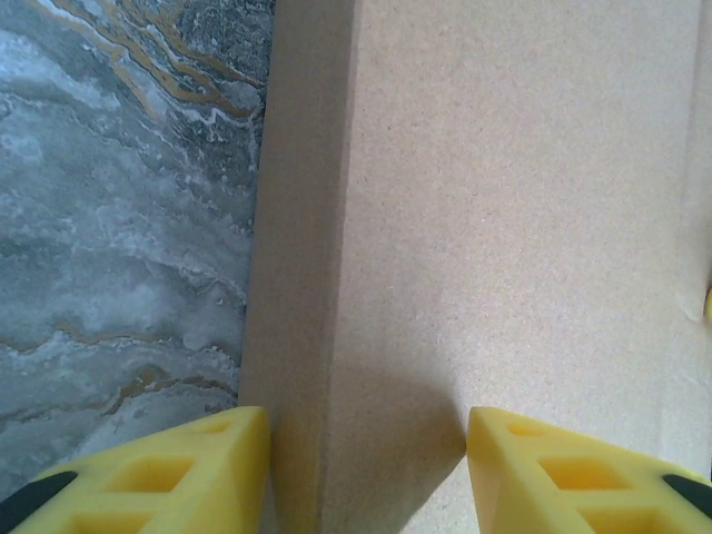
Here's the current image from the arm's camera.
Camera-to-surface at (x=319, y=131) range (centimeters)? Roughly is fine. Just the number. 9
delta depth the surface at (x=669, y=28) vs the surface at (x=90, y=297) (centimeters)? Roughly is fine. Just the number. 6
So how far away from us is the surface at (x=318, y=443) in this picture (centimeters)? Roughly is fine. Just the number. 8
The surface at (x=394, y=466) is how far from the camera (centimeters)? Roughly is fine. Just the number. 8
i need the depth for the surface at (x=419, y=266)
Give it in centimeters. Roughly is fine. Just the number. 9
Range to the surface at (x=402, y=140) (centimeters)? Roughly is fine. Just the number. 9
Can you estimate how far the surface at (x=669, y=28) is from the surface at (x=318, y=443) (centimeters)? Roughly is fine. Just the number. 19
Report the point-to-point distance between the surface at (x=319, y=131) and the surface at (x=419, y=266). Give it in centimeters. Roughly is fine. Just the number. 3
